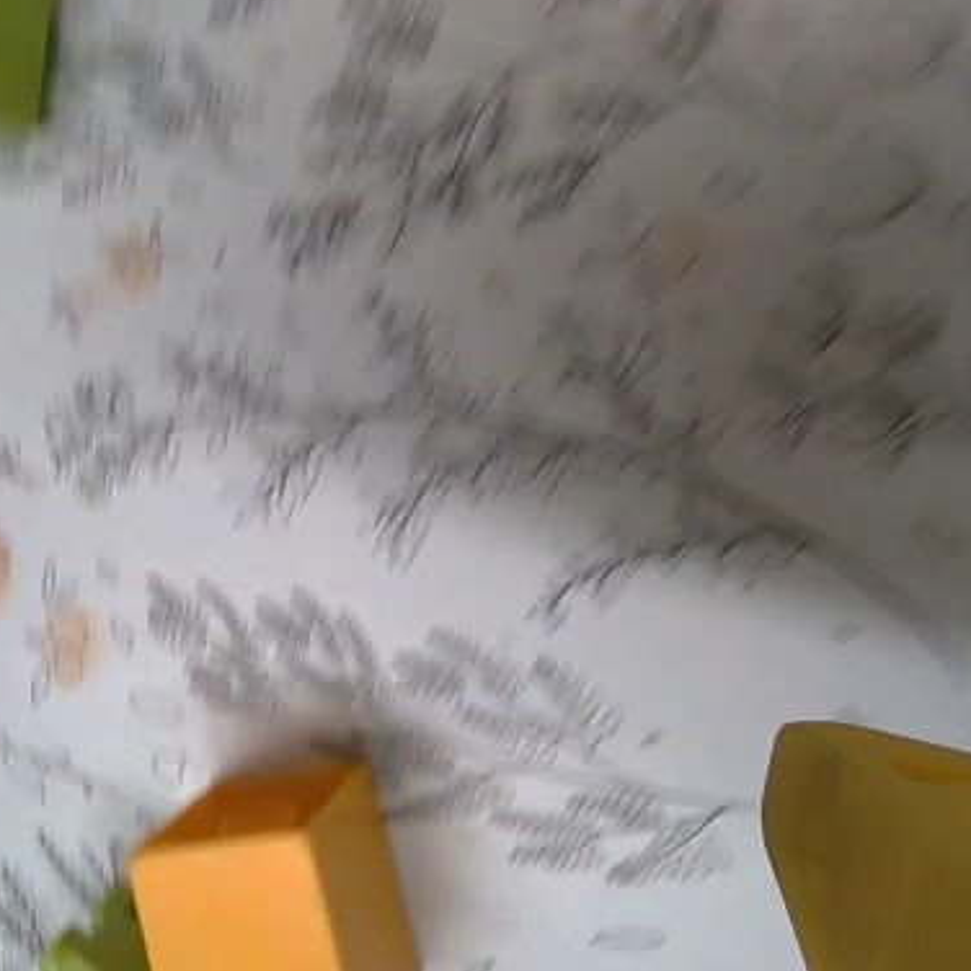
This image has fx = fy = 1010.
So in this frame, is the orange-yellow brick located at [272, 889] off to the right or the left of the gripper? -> left
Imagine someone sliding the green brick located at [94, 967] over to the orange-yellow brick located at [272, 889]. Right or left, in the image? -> right
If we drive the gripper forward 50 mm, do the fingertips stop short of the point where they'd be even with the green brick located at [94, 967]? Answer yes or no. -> No.
